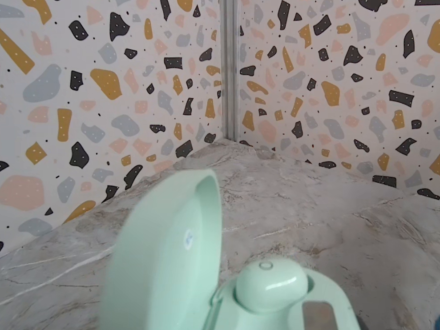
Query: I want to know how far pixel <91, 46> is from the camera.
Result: 0.537 m
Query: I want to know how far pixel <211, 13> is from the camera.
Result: 0.724 m
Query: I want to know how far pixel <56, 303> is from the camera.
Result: 0.403 m
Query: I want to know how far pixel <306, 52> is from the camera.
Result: 0.689 m
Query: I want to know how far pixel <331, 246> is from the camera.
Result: 0.449 m
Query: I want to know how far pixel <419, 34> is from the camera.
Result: 0.537 m
